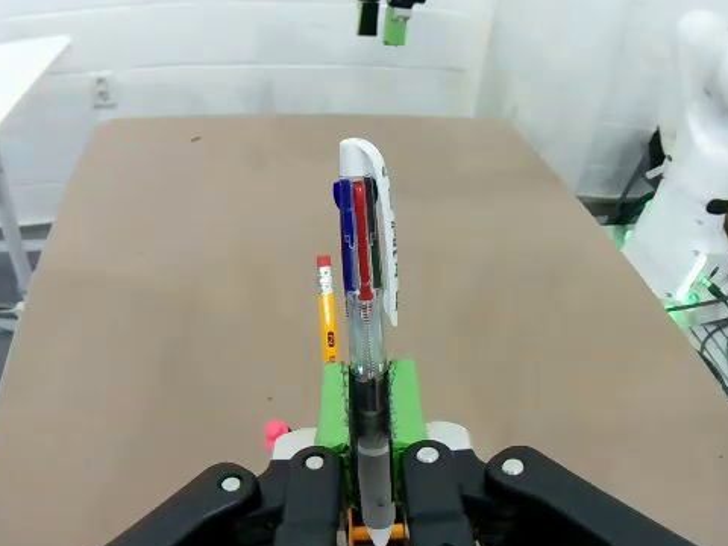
> Depth check: is the point at (8, 196) in front of the point at (2, 352) from the camera's point of view?
Options: Yes | No
Yes
> Compute the depth difference, the point at (681, 61) minus the point at (187, 408).
Options: 52 centimetres | 75 centimetres | 25 centimetres | 36 centimetres
25 centimetres
> Tell me the distance from the viewpoint to the point at (571, 247).
Options: 34 centimetres | 55 centimetres
55 centimetres
> am i right that the point at (461, 314) is further from camera than the point at (160, 203)
Options: No | Yes
No
